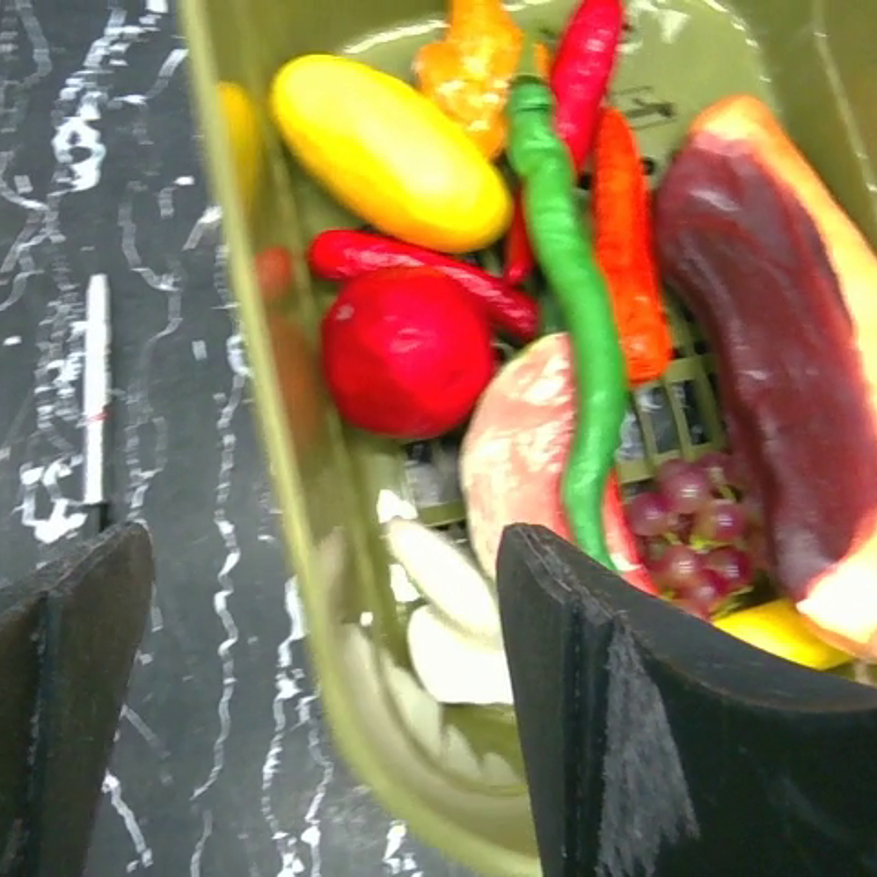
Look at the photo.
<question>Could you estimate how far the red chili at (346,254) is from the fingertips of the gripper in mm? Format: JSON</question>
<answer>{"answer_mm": 236}</answer>
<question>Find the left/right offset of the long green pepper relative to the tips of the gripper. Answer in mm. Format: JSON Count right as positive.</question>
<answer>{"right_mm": 87}</answer>
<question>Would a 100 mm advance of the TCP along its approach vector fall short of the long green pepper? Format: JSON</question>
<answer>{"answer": true}</answer>
